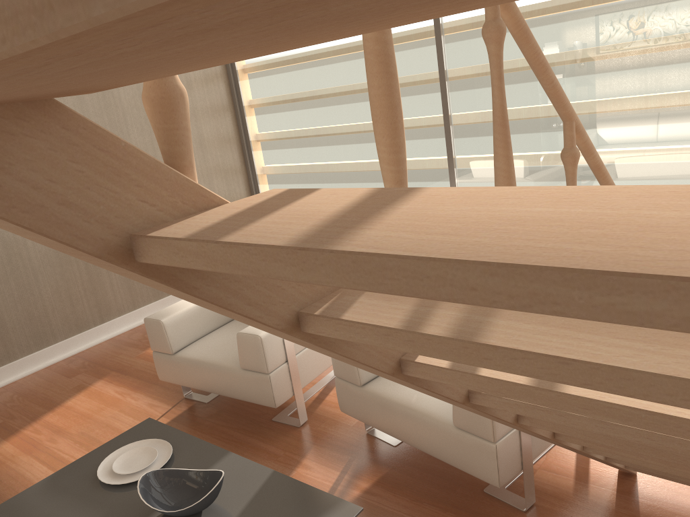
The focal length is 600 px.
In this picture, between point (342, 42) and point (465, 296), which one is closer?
point (465, 296)

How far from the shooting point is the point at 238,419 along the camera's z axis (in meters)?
3.22

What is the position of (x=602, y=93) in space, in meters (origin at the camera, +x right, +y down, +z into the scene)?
(1.52, -0.98, 3.53)

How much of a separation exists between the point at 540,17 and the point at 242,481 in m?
3.11

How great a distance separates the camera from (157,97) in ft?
2.13

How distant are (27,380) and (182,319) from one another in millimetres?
1649

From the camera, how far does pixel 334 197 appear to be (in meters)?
0.63

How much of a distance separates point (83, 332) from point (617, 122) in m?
4.00

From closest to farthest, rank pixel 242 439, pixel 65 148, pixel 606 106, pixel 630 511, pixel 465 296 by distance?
pixel 465 296, pixel 65 148, pixel 630 511, pixel 242 439, pixel 606 106

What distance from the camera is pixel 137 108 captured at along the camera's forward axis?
4.81 m

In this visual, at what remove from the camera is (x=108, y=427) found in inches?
132

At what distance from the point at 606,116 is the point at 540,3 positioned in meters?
0.79

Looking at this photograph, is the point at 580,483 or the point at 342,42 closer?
the point at 580,483

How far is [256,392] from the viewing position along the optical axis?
9.61 ft

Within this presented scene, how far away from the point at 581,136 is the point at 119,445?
219cm

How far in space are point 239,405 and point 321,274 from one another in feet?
10.1

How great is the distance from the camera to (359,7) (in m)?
0.22

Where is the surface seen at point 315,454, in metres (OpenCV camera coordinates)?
(-0.14, 0.92, 2.81)

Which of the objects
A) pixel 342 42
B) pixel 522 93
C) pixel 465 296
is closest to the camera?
pixel 465 296

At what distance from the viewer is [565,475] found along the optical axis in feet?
7.92

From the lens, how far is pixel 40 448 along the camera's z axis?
3.24 metres

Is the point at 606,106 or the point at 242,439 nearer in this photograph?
the point at 242,439

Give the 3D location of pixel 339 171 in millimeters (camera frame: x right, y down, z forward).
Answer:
(-48, -734, 5028)
